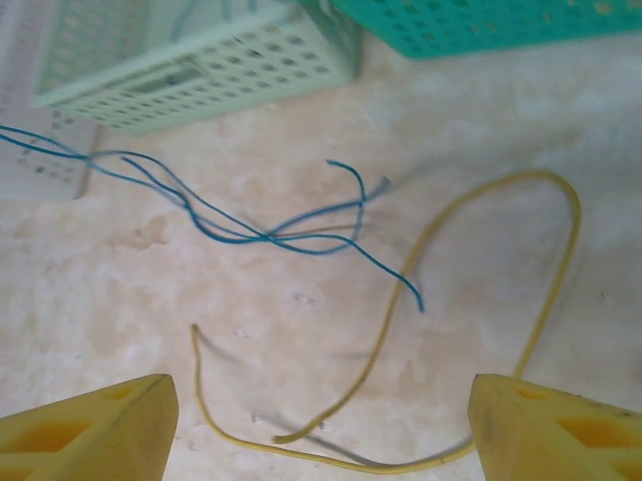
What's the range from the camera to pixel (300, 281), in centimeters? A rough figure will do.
25 centimeters from the camera.
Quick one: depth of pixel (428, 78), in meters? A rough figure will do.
Depth: 0.23 meters.
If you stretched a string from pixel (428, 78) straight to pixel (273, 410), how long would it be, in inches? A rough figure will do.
Just about 9 inches.
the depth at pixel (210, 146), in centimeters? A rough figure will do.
The depth is 31 centimeters.
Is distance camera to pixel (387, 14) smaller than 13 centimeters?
No
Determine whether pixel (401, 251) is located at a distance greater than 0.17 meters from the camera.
Yes
